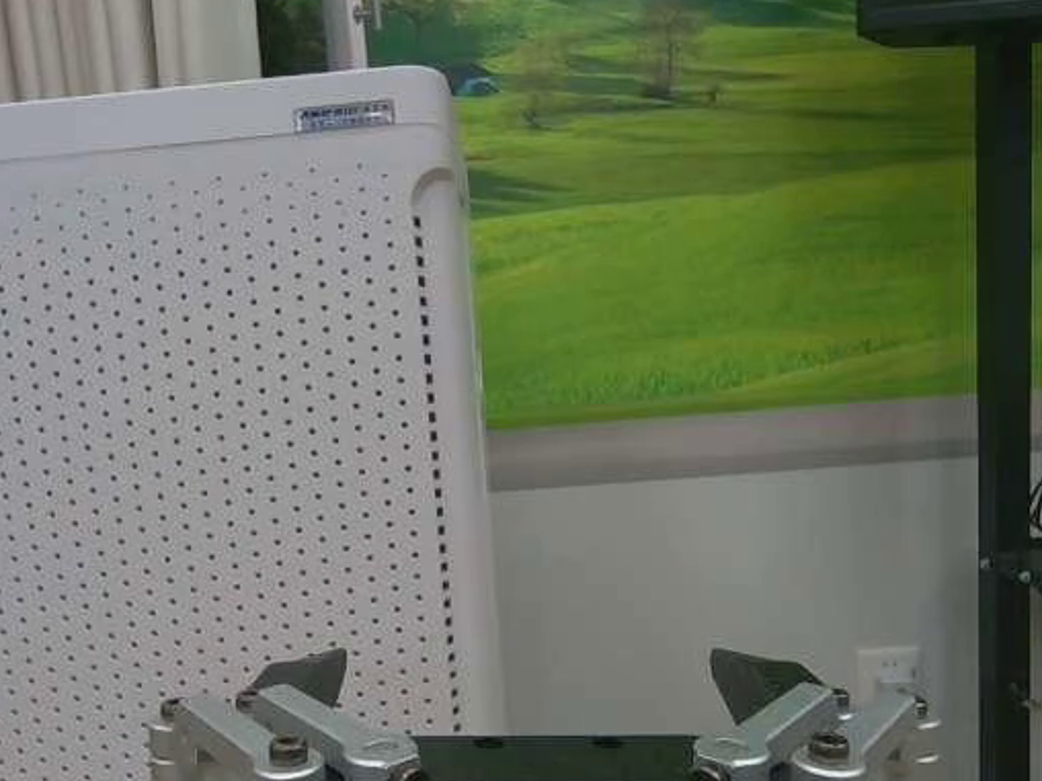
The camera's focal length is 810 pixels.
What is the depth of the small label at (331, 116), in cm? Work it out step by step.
Actual size: about 7.0 cm
Endpoints: (295, 120), (395, 111)
Size in the image = sqrt((395 - 295)^2 + (120 - 111)^2) = 100 px
Depth = focal length * actual size / size in the image = 810 * 7.0 / 100 = 56.7 cm
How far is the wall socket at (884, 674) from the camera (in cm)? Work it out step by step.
Actual size: about 8.2 cm
Endpoints: (858, 676), (920, 672)
Size in the image = sqrt((920 - 858)^2 + (676 - 672)^2) = 62 px
Depth = focal length * actual size / size in the image = 810 * 8.2 / 62 = 107.1 cm
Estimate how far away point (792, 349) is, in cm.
106.2
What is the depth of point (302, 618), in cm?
59.9
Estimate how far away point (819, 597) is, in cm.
110.1
